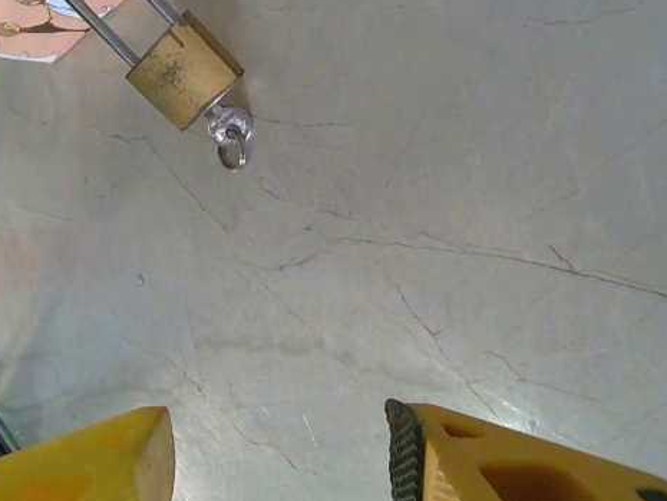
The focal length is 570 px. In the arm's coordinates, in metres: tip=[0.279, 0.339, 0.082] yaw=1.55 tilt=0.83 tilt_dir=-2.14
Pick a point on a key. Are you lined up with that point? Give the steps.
Key: at (234, 141)
Going straight down, the gripper lands at: (465, 347)
Error right in the image ≈ -0.083 m
Error up in the image ≈ 0.057 m
Image right, in the arm's axes = (cos(yaw), sin(yaw)) = (cos(1.55), sin(1.55)) = (0.021, 1.000)
Image up, in the arm's axes = (-sin(yaw), cos(yaw)) = (-1.000, 0.021)
Move = error right × image right + error up × image up = -0.083 × (0.021, 1.000) + 0.057 × (-1.000, 0.021) = (-0.059, -0.082) m
Target = tip + move = (0.279, 0.339) + (-0.059, -0.082) = (0.220, 0.257) m
Length of the move = √((-0.059)² + (-0.082)²) = 0.101 m
Lined up (within 0.02 m)? 0.101 ≥ 0.02, so no
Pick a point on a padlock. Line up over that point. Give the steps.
Padlock: at (184, 68)
Going straight down, the gripper lands at: (465, 347)
Error right in the image ≈ -0.080 m
Error up in the image ≈ 0.078 m
Image right, in the arm's axes = (cos(yaw), sin(yaw)) = (cos(1.55), sin(1.55)) = (0.021, 1.000)
Image up, in the arm's axes = (-sin(yaw), cos(yaw)) = (-1.000, 0.021)
Move = error right × image right + error up × image up = -0.080 × (0.021, 1.000) + 0.078 × (-1.000, 0.021) = (-0.080, -0.078) m
Target = tip + move = (0.279, 0.339) + (-0.080, -0.078) = (0.199, 0.261) m
Length of the move = √((-0.080)² + (-0.078)²) = 0.112 m
Lined up to begin with (within 0.02 m)? 0.112 ≥ 0.02, so no
